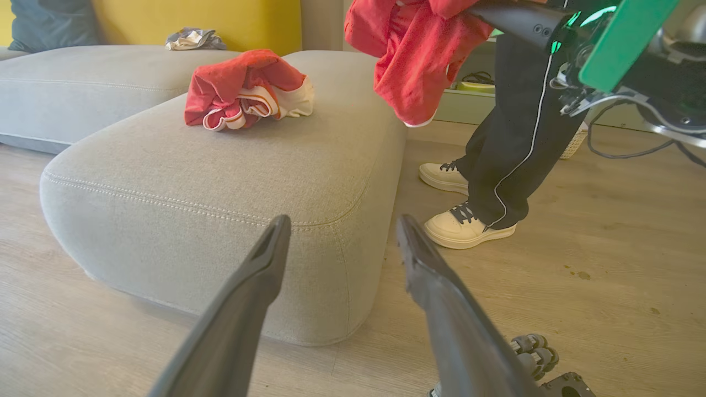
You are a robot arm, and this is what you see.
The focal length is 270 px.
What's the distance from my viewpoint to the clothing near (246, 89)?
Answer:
38.8 cm.
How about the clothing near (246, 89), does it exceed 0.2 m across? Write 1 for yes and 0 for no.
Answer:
0
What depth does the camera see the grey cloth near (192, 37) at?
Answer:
99.7 cm.
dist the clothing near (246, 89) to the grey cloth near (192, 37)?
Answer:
87.2 cm.
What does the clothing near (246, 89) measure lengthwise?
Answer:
19.5 cm.
